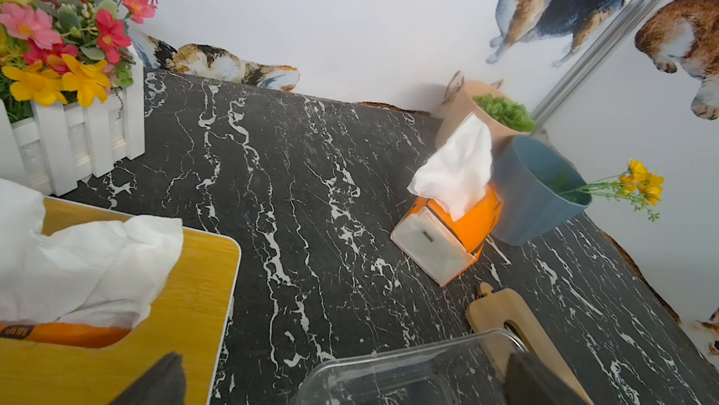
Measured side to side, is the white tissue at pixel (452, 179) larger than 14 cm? Nope
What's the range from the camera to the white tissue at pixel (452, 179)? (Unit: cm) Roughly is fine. 44 cm
